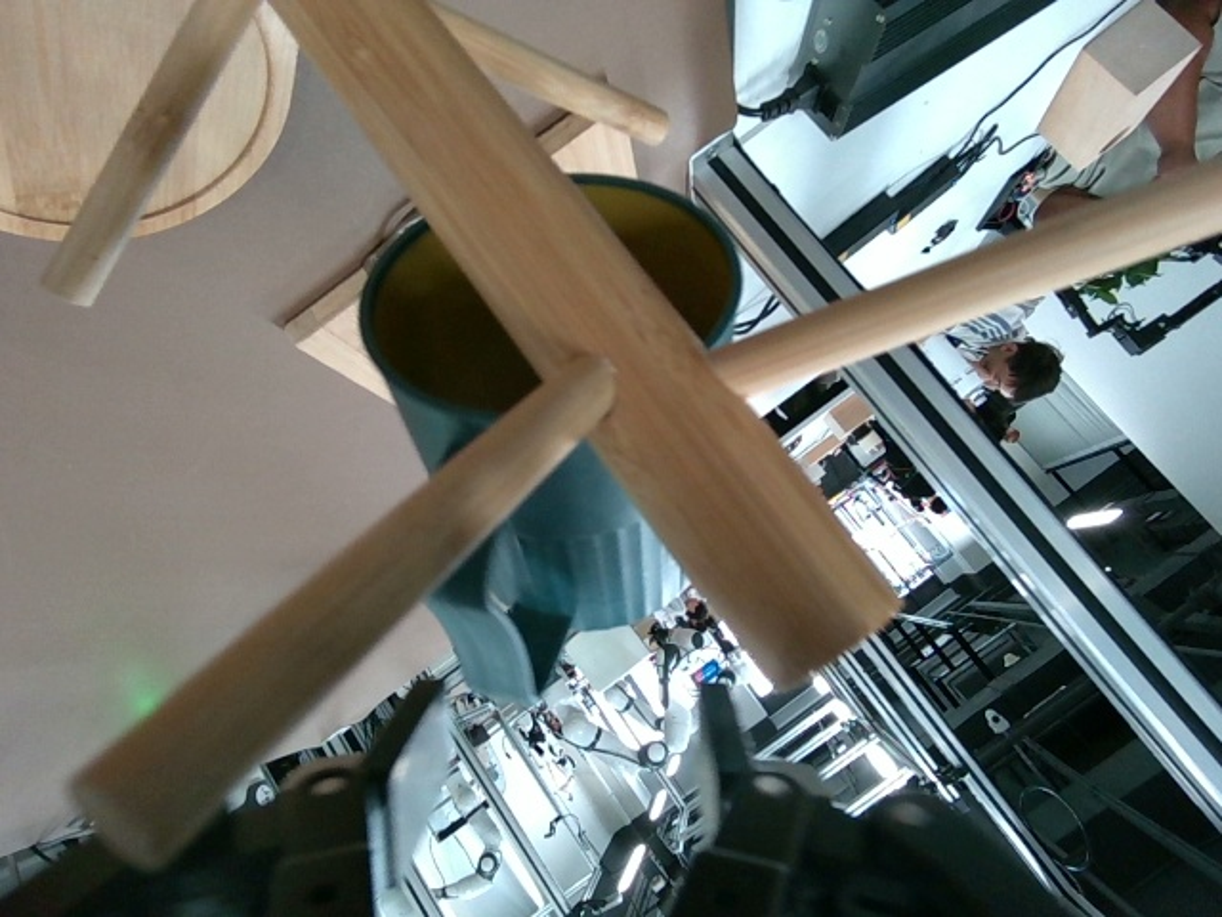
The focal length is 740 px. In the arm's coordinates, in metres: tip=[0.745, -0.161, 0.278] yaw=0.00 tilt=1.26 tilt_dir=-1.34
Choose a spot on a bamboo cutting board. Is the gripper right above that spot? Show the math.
Bamboo cutting board: pixel (79, 58)
Spot straight below the gripper: (527, 683)
Gap right in the image ≈ -0.009 m
Gap up in the image ≈ -0.019 m (measured in the arm's xy plane; from this camera angle, the point appears above the landing spot)
Image right, in the arm's axes = (cos(yaw), sin(yaw)) = (cos(0.00), sin(0.00)) = (1.000, 0.000)
Image up, in the arm's axes = (-sin(yaw), cos(yaw)) = (0.000, 1.000)
Move = gap right × image right + gap up × image up = -0.009 × (1.000, 0.000) + (-0.019) × (0.000, 1.000) = (-0.009, -0.019) m
New position = tip + move = (0.745, -0.161) + (-0.009, -0.019) = (0.736, -0.180) m
Length of the move = √((-0.009)² + (-0.019)²) = 0.021 m
Lined up (within 0.02 m)? 0.021 ≥ 0.02, so no
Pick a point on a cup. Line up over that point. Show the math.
Cup: pixel (575, 562)
Spot straight below the gripper: (527, 683)
Gap right in the image ≈ 0.025 m
Gap up in the image ≈ 0.015 m
Image right, in the arm's axes = (cos(yaw), sin(yaw)) = (cos(0.00), sin(0.00)) = (1.000, 0.000)
Image up, in the arm's axes = (-sin(yaw), cos(yaw)) = (0.000, 1.000)
Move = gap right × image right + gap up × image up = 0.025 × (1.000, 0.000) + 0.015 × (0.000, 1.000) = (0.025, 0.015) m
New position = tip + move = (0.745, -0.161) + (0.025, 0.015) = (0.770, -0.146) m
Length of the move = √(0.025² + 0.015²) = 0.029 m
Lined up before the move (within 0.02 m)? 0.029 ≥ 0.02, so no
